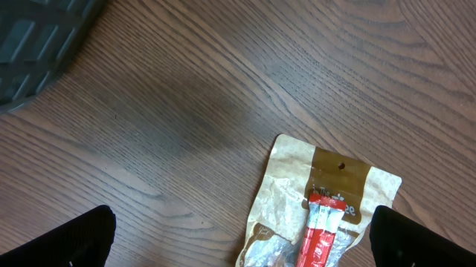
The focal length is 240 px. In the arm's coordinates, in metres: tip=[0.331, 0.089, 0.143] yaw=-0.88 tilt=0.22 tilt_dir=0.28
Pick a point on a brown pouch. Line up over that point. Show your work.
Brown pouch: pixel (308, 170)
Where the gripper would land: (224, 130)
Gap right in the picture: about 0.086 m
Gap up in the picture: about -0.040 m
Picture right, in the arm's axes = (cos(yaw), sin(yaw)) = (cos(-0.88), sin(-0.88)) = (0.637, -0.771)
Picture up, in the arm's axes = (-sin(yaw), cos(yaw)) = (0.771, 0.637)
Move = gap right * picture right + gap up * picture up = 0.086 * (0.637, -0.771) + (-0.040) * (0.771, 0.637) = (0.024, -0.092) m
Target = tip + move = (0.331, 0.089) + (0.024, -0.092) = (0.355, -0.003) m
Distance to move = sqrt(0.024^2 + (-0.092)^2) = 0.095 m
Lined up to begin with (within 0.02 m)? 0.095 >= 0.02, so no
